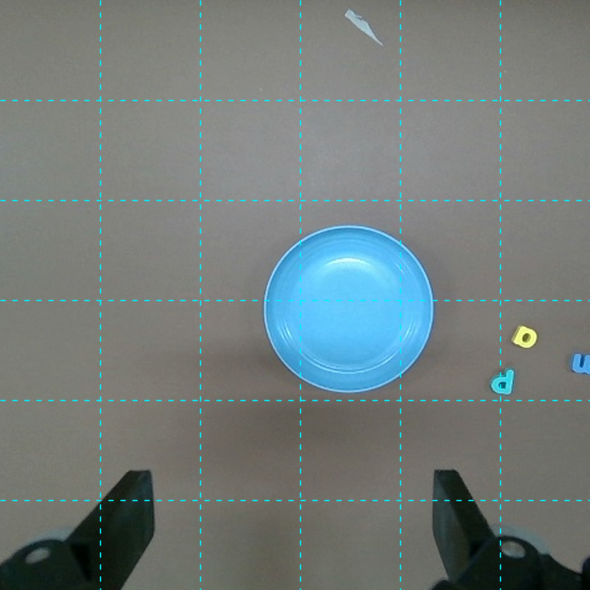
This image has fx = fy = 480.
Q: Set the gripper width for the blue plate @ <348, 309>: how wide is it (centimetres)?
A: 19.7
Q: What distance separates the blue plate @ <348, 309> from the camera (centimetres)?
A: 57.3
